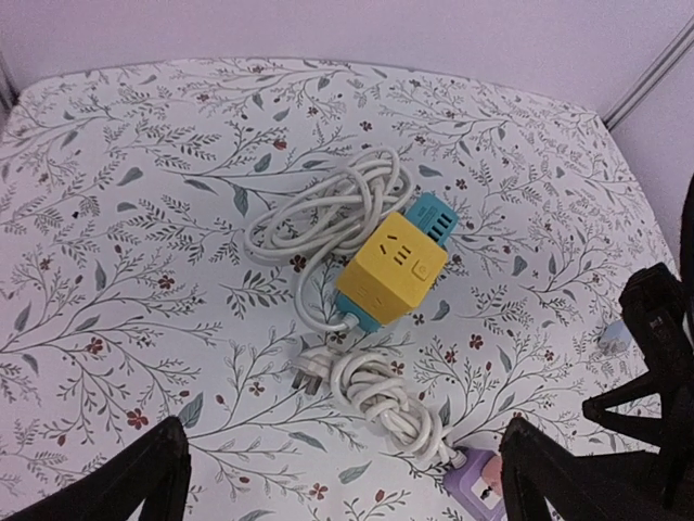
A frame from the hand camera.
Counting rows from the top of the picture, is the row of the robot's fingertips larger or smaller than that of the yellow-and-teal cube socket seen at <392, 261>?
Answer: Larger.
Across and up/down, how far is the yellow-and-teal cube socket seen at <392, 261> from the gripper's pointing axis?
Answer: 3.4 centimetres right, 3.1 centimetres down.
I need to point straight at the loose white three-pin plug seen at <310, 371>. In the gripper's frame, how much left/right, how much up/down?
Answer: 2.8 centimetres left, 12.1 centimetres down.
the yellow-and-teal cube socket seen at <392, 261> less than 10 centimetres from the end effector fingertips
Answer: No.
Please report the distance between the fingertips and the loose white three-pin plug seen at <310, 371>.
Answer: About 20.3 centimetres.
